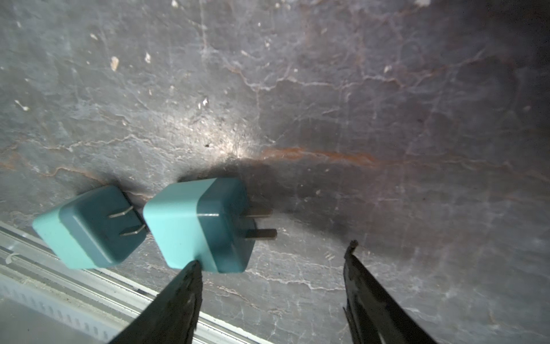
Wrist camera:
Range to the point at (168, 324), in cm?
7.5 cm
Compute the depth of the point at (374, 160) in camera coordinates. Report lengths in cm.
8.9 cm
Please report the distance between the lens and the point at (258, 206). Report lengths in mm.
110 mm
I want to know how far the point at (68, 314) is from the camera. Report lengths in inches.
8.1 in
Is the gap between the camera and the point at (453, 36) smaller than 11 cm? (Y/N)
Y
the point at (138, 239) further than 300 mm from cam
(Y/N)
N
